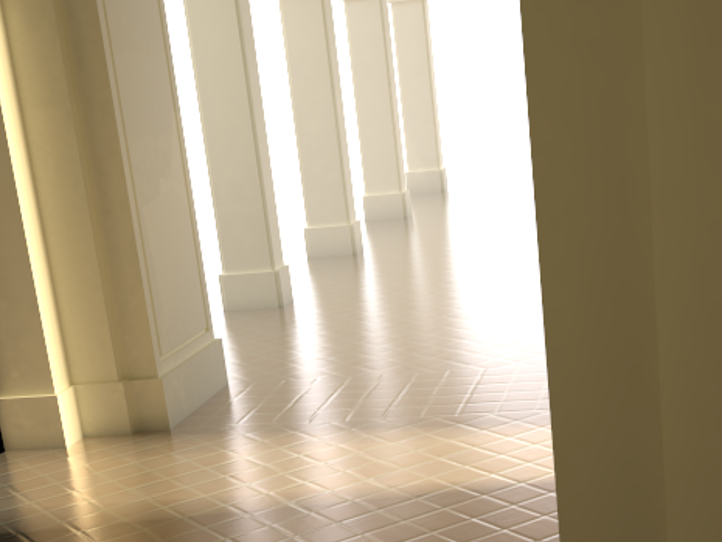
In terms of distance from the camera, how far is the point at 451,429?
9980mm

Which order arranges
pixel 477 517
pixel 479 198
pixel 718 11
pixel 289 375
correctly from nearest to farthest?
pixel 718 11
pixel 477 517
pixel 289 375
pixel 479 198

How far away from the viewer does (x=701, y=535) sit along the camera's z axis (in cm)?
455

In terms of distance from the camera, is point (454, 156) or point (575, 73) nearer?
point (575, 73)

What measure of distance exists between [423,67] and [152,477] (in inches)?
717

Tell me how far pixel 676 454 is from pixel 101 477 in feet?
19.9

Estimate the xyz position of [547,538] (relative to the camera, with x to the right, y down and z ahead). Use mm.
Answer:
(1049, 1492, 7505)

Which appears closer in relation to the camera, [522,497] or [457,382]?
[522,497]

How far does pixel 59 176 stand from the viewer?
421 inches

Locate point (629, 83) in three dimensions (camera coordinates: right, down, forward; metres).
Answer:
(1.03, -0.71, 5.34)

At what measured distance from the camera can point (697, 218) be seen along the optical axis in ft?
14.4

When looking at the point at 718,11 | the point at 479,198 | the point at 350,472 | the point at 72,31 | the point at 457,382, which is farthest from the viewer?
the point at 479,198

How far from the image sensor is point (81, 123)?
1068cm

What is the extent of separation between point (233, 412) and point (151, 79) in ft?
9.02

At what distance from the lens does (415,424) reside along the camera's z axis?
10224 mm

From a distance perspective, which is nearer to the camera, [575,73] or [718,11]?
[718,11]

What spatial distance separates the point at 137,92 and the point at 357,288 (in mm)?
6191

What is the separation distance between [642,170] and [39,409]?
21.6ft

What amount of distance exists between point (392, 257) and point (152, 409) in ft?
28.1

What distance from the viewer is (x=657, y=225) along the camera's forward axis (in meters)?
4.42

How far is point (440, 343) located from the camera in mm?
13021

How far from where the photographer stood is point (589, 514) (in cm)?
566

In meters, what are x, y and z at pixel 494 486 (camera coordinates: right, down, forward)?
(0.85, 1.36, 8.52)
